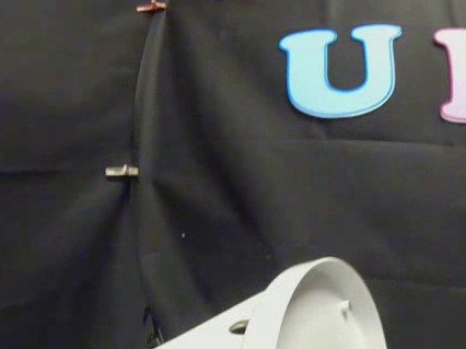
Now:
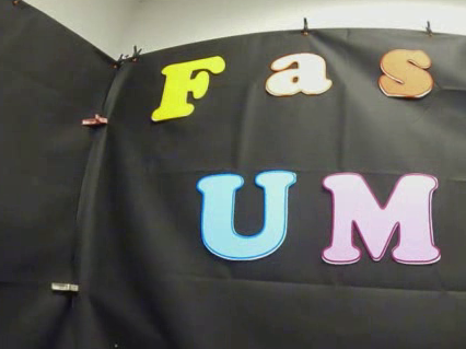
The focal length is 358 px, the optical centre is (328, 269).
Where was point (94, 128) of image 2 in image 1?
[150, 13]
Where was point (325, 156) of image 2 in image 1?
[432, 14]
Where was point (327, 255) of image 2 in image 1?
[447, 111]
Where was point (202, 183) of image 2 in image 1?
[286, 41]
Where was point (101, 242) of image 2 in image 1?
[165, 119]
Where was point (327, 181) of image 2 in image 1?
[439, 35]
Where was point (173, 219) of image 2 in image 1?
[252, 80]
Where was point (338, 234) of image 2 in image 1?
[459, 89]
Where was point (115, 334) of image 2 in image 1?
[182, 220]
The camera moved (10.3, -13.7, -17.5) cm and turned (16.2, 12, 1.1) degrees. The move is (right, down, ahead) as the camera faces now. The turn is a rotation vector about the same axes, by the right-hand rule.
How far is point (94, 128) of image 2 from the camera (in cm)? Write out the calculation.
In image 1: (150, 13)
Lens distortion: too large to triangulate
Depth: about 113.9 cm
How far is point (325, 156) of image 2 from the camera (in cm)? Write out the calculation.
In image 1: (432, 14)
Lens distortion: too large to triangulate
Depth: about 106.9 cm
